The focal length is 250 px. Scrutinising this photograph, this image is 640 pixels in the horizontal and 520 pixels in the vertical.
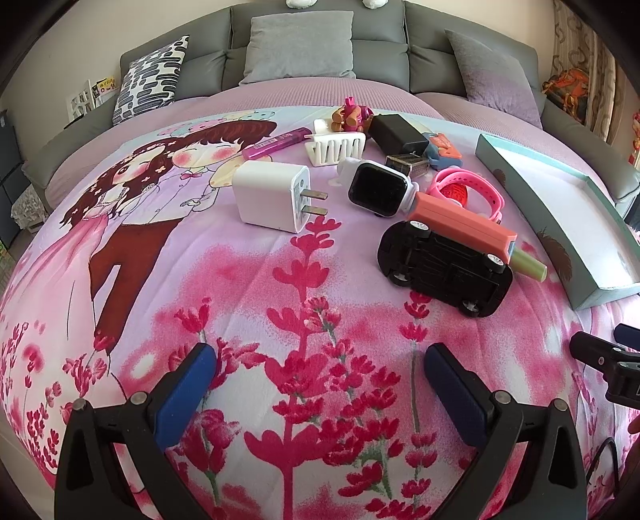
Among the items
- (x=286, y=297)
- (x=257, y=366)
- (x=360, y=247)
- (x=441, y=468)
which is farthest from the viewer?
(x=360, y=247)

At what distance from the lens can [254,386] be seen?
97mm

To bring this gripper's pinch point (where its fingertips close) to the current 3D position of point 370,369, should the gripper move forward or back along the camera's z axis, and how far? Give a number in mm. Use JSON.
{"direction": "back", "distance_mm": 29}

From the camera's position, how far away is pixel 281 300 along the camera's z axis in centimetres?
12.4

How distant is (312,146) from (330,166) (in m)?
0.026

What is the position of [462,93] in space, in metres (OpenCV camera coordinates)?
(0.574, -0.731, 0.653)

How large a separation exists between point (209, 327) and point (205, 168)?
191mm

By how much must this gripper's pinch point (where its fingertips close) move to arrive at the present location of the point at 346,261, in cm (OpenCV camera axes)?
(1.6, -4.3, 1.0)

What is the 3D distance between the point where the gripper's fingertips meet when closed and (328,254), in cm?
4.9

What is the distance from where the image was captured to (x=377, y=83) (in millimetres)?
665

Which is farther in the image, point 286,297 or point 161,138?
point 161,138

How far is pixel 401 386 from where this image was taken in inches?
3.69

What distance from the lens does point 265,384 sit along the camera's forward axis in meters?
0.097

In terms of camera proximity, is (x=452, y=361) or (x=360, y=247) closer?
(x=452, y=361)

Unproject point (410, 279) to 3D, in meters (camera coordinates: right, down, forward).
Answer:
(0.049, 0.002, 0.125)

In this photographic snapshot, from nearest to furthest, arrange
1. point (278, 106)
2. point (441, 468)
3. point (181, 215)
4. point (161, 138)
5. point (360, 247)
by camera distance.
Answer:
point (441, 468) → point (360, 247) → point (181, 215) → point (161, 138) → point (278, 106)

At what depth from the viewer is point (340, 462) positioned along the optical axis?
0.073m

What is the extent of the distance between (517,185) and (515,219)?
0.128 ft

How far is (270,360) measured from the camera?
0.105 m

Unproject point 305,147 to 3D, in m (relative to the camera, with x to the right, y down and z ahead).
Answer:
(-0.013, -0.126, 0.219)

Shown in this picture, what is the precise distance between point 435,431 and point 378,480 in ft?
0.102

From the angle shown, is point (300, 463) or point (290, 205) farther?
point (290, 205)

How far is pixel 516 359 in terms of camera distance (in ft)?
0.308

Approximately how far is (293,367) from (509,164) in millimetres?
266

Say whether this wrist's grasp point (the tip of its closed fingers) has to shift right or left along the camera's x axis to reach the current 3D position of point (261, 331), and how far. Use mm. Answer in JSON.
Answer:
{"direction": "left", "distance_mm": 28}

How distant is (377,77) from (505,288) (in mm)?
996

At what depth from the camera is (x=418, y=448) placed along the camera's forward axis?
0.245ft
